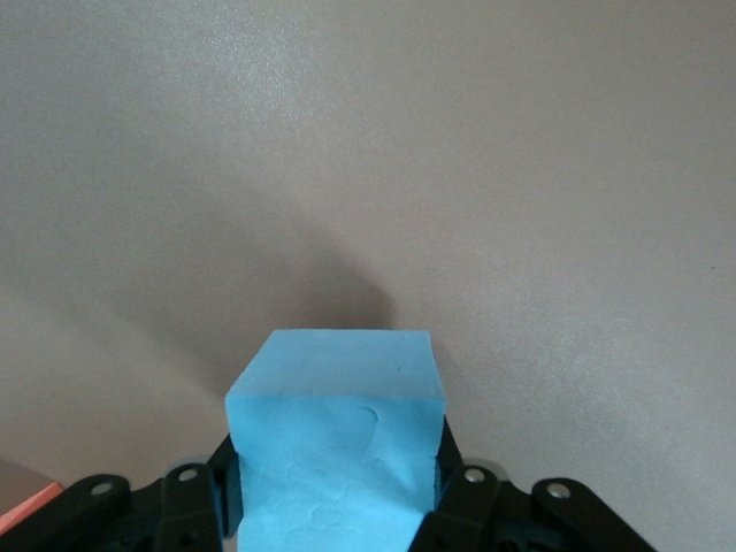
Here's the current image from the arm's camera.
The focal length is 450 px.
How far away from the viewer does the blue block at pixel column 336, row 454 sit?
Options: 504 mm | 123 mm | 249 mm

123 mm

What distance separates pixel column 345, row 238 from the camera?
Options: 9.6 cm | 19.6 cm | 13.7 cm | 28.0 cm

19.6 cm

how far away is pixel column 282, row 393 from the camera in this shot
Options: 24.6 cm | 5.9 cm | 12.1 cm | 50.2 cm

12.1 cm

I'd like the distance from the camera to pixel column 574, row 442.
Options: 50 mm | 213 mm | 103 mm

213 mm

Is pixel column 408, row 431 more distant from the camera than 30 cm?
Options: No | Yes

No

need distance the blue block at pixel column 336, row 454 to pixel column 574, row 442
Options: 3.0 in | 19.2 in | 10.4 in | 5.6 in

5.6 in

